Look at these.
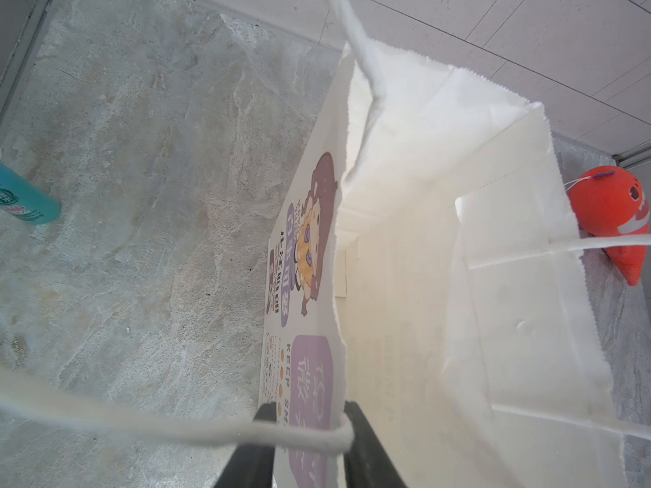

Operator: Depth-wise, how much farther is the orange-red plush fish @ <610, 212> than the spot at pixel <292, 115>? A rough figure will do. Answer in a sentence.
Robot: Depth difference is 12 cm.
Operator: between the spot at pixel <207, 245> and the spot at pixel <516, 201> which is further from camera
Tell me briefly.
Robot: The spot at pixel <207, 245>, I'd say.
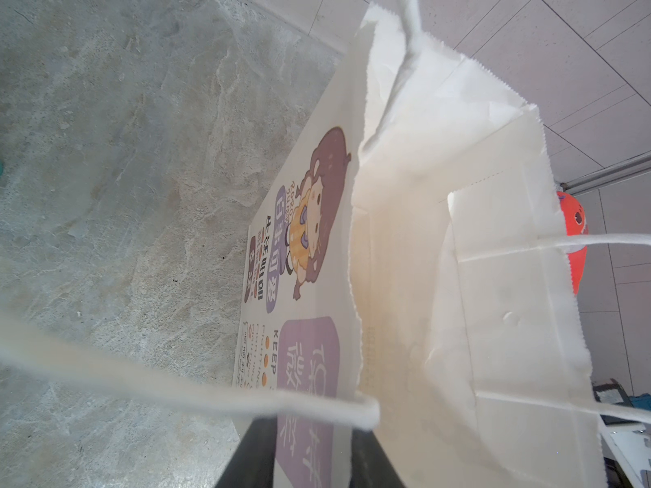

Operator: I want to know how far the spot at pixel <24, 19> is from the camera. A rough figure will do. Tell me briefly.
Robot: About 29 cm.
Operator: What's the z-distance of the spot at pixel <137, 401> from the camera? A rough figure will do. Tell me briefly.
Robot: Close to 25 cm.
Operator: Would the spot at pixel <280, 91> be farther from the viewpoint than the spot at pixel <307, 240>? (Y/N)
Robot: Y
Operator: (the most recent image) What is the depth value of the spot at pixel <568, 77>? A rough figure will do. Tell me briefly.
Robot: About 54 cm.
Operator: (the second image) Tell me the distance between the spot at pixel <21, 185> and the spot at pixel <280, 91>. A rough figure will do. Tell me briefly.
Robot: 32 cm or so.
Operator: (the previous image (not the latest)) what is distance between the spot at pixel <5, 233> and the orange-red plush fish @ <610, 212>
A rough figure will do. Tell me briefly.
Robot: 91 cm or so.
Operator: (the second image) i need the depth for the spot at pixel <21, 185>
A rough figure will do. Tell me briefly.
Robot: 25 cm.
